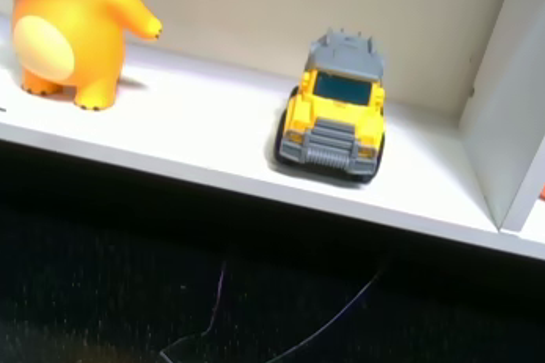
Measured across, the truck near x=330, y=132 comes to 5.3cm.
